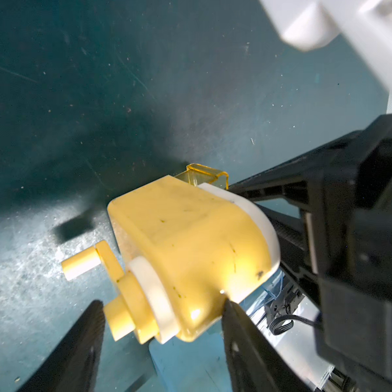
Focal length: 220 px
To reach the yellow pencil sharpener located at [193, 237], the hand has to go right.
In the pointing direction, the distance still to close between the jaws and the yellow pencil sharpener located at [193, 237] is 11 millimeters.
